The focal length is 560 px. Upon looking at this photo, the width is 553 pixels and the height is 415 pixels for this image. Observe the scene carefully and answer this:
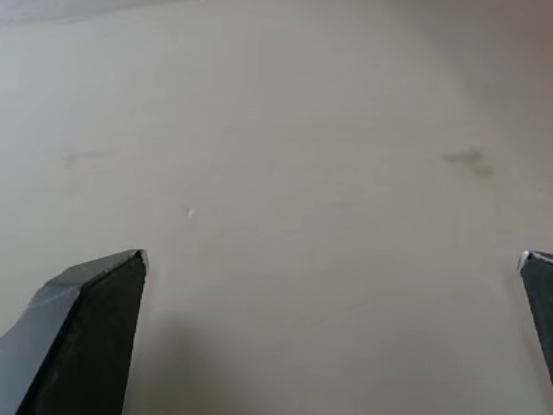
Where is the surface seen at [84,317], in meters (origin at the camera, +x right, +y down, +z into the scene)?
(-0.025, 0.014, 0.073)

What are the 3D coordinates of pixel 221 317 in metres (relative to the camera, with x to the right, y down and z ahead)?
(-0.011, 0.022, 0.108)

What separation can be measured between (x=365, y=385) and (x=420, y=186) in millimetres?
53

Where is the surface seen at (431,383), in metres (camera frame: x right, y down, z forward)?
(0.028, 0.031, 0.097)

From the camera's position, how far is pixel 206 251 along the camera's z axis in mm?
119

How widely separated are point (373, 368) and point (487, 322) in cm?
2.4

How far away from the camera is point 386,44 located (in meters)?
0.177

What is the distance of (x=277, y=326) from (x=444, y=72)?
9.9cm

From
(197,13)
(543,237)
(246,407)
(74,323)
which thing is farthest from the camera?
(197,13)

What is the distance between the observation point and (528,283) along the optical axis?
0.099 meters

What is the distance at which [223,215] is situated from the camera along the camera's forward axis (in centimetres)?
12.6

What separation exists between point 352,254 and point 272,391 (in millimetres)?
35

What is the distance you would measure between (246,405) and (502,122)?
101 millimetres

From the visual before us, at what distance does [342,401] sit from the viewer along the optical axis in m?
0.096

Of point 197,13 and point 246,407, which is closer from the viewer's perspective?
point 246,407

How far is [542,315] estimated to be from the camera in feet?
0.298

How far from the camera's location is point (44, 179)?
0.136 metres

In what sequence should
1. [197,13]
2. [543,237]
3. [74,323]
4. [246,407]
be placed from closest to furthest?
[74,323]
[246,407]
[543,237]
[197,13]

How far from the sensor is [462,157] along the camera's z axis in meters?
0.138

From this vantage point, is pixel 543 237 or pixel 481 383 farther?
pixel 543 237

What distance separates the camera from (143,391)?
3.84 inches

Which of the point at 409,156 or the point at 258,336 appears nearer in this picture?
the point at 258,336

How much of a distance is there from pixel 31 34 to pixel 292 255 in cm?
12.5
